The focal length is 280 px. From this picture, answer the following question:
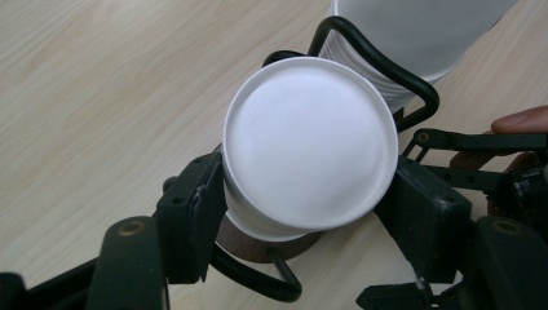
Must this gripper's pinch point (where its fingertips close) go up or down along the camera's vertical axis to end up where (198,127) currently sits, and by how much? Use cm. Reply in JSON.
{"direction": "up", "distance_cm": 3.1}

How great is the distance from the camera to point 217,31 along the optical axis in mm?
262

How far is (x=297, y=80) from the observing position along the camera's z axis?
89 millimetres

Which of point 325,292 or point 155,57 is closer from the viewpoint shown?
point 325,292

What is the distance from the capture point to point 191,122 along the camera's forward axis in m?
0.239

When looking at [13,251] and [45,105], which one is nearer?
[13,251]

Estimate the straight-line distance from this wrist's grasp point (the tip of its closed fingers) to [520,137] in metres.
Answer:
0.108

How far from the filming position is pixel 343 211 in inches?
3.35

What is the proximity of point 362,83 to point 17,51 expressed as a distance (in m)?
0.296

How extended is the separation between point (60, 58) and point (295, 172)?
0.262 meters

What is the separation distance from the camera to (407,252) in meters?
0.083

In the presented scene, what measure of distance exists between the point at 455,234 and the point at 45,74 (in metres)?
0.304

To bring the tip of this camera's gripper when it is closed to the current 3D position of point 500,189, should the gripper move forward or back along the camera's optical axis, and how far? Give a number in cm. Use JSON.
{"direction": "forward", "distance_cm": 2.9}

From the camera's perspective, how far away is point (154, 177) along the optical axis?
0.226 meters

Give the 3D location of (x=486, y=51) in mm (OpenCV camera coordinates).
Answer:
(219, -107, 286)

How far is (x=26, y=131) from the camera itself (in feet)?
0.732

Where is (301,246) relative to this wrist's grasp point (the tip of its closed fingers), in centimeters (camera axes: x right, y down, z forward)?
(1.2, 6.3, 10.4)

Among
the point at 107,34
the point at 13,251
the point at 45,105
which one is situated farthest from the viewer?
the point at 107,34

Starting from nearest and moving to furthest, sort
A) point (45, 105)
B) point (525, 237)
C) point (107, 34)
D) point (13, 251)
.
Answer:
point (525, 237), point (13, 251), point (45, 105), point (107, 34)

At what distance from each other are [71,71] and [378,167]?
0.266m

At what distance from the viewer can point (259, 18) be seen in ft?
0.883

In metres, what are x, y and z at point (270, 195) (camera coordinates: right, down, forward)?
(-0.001, 0.012, 0.083)

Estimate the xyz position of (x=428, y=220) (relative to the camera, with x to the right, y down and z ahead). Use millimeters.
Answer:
(40, 17, 73)

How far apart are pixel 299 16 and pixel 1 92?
0.266 metres

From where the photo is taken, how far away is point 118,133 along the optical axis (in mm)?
231

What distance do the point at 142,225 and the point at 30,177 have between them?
21.5cm

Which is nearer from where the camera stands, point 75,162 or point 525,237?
point 525,237
